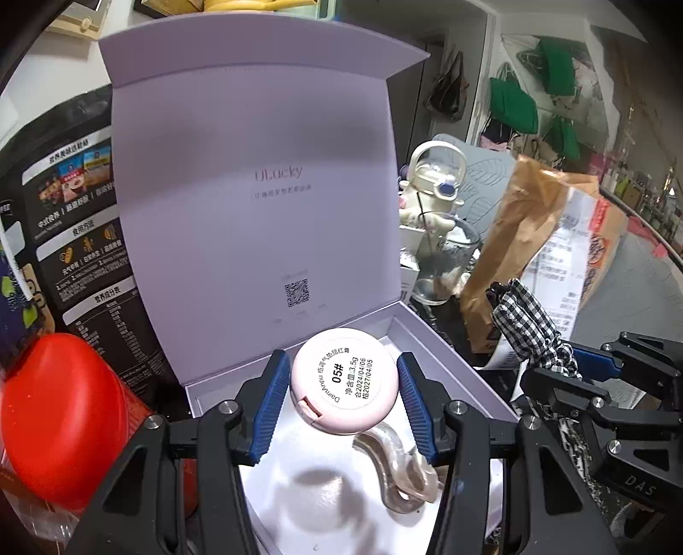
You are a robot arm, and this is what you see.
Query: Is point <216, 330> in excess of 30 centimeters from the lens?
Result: no
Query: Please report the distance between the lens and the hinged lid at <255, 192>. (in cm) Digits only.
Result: 15.8
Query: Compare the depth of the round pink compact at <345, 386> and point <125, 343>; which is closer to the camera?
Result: round pink compact at <345, 386>
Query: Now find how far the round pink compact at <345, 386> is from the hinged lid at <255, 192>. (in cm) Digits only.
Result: 13.1
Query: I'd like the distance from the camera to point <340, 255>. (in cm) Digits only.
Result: 20.8
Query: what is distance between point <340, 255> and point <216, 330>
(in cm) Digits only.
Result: 11.1
